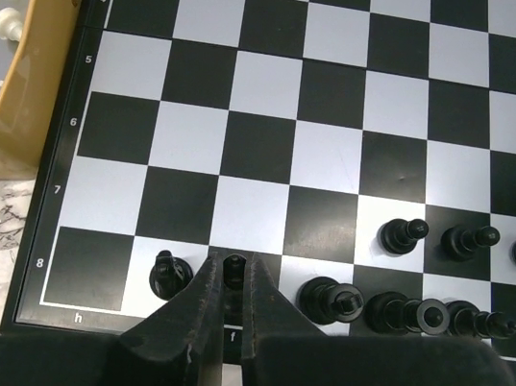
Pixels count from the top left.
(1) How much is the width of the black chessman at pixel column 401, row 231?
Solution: About 1.5 cm across.
